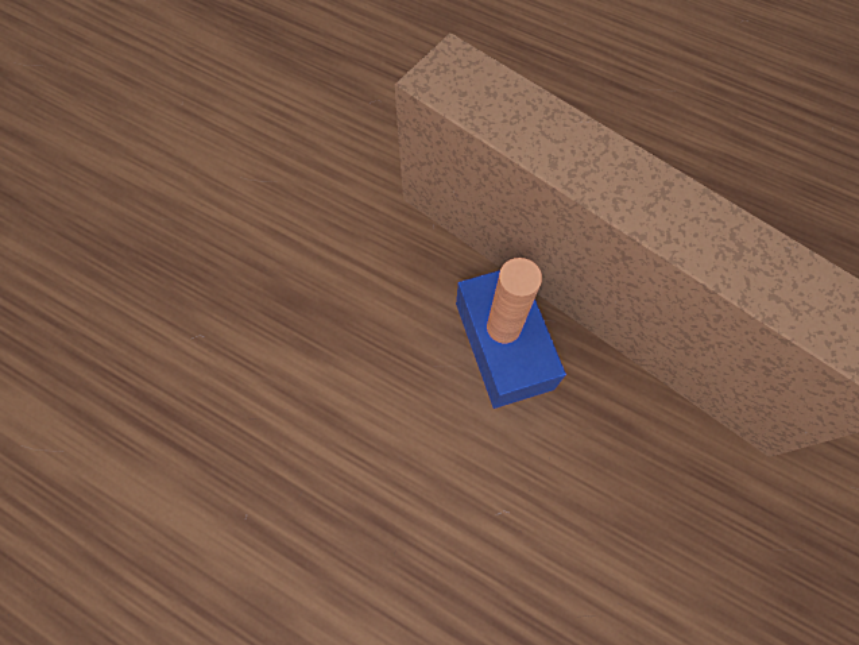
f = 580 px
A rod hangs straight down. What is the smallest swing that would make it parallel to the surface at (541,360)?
90°
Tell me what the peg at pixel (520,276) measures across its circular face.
0.7 in
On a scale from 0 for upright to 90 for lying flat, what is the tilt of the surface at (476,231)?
0°
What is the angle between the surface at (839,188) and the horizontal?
0°
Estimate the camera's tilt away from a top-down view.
22°
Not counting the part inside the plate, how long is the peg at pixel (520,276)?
2.3 in
